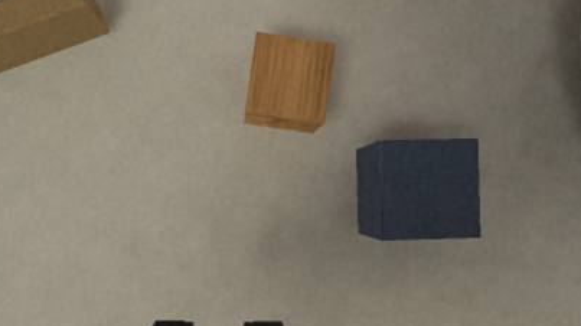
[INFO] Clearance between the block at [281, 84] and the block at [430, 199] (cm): 1.7 cm
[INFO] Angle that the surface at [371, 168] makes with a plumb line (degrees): 0°
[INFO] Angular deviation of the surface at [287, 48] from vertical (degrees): 90°
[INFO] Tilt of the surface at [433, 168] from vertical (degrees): 90°
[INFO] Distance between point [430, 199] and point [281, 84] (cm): 5.7 cm
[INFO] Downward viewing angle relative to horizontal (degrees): 83°
